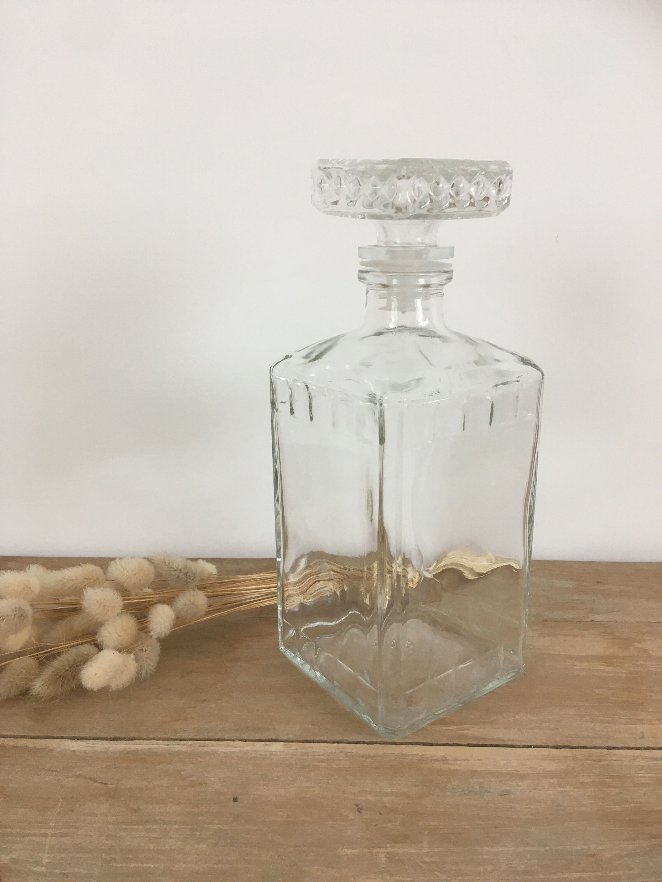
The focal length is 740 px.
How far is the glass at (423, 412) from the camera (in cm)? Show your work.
Edges: (402, 157), (402, 737)
True span ≈ 26.3 cm
Apparent span = 737 - 157 = 580 px
Depth = focal length · true span / apparent span = 740 · 26.3 / 580 = 33.6 cm
